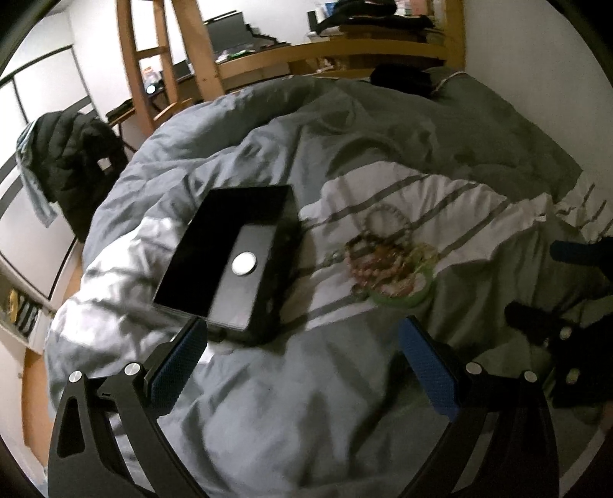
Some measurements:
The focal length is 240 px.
The distance between the camera and the point at <483, 134> comes out to 36 cm.
The estimated depth of the point at <203, 125> from the camera is 42 cm.
The point at <312, 174> lies at roughly 34 cm from the camera.
Taking the point at <412, 353> as the reference, the point at <238, 315> is farther away by 16 cm.
From the viewpoint of this photo, the point at <242, 447> is 13 cm away.
The real-world distance between the point at <203, 125> and the point at <412, 353> is approximately 53 cm.
The distance between the camera and the point at <249, 114> comes out to 44 cm.
A string stretched from the point at <312, 174> to the point at <238, 315> would measure 22 cm.
